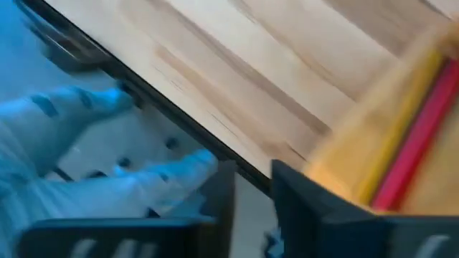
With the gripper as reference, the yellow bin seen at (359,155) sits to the right.
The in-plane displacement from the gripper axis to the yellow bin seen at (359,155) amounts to 12.5 cm to the right and 5.9 cm down.
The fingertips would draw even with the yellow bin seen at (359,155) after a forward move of 12.9 cm.
